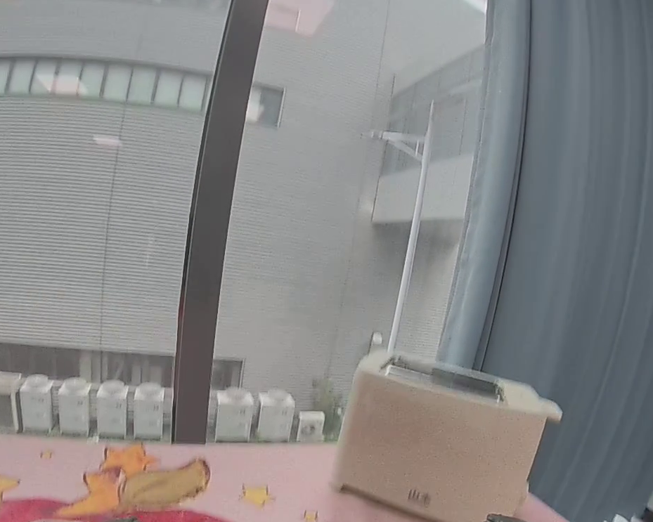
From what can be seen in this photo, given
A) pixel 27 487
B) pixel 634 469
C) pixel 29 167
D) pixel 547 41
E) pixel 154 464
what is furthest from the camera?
pixel 634 469

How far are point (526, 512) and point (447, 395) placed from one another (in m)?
0.240

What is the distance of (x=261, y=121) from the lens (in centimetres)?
78.7

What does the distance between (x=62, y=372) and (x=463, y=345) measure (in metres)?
0.889

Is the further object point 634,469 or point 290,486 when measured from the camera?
point 634,469

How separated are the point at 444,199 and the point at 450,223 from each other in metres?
0.063

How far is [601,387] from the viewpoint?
104.1cm

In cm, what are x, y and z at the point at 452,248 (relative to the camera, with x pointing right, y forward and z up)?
(32.6, 95.8, 3.9)

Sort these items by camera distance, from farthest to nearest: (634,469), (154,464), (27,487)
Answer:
(634,469), (154,464), (27,487)

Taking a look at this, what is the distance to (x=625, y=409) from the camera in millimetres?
1116

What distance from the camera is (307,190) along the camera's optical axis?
830mm

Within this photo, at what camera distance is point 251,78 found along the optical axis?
71.8cm

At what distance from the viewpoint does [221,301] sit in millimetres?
769

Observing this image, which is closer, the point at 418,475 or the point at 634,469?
the point at 418,475

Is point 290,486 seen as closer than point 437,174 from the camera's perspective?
Yes

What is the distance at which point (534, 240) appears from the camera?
0.785 meters

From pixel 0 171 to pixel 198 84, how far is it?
0.448 meters

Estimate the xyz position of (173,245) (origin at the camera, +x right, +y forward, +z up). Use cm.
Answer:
(-31.1, 73.6, 3.9)

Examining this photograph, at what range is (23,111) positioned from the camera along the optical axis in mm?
619

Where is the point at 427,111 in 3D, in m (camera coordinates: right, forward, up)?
(0.251, 0.921, 0.382)

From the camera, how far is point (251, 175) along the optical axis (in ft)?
2.580

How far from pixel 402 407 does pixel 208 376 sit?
47.3cm

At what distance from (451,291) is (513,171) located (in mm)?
320
